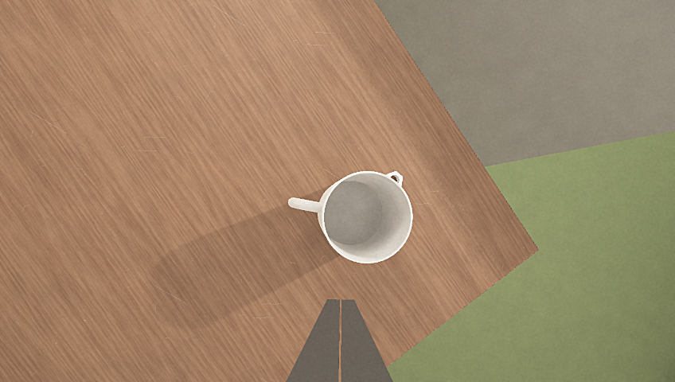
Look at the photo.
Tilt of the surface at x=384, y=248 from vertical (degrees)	0
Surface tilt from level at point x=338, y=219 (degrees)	0
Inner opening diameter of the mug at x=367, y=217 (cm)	7.9
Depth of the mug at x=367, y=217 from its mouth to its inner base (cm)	10.2
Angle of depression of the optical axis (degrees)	84
